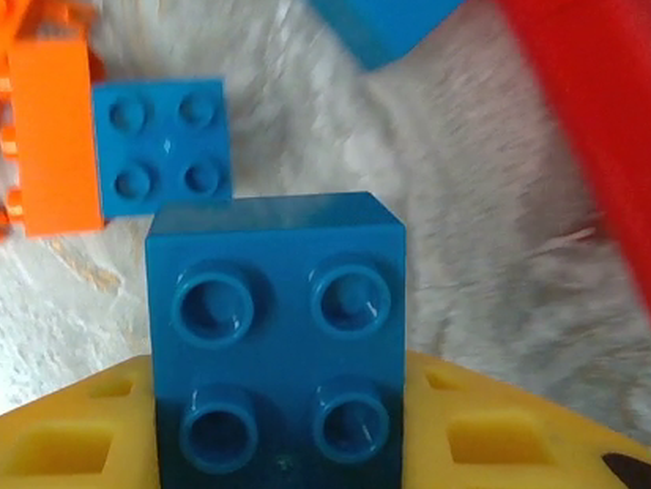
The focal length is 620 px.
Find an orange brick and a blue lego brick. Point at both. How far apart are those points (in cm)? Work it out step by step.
Orange brick: at (49, 138), depth ≈ 15.0 cm
Blue lego brick: at (276, 292), depth ≈ 7.2 cm
Difference in the image plane ≈ 5.8 cm
Depth difference = 15.0 - 7.2 = 7.8 cm
Distance = √(difference in the image plane² + depth difference²) = √(5.8² + 7.8²) = 9.7 cm
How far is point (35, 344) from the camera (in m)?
0.180
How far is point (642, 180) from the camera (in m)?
0.166
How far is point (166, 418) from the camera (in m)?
0.073
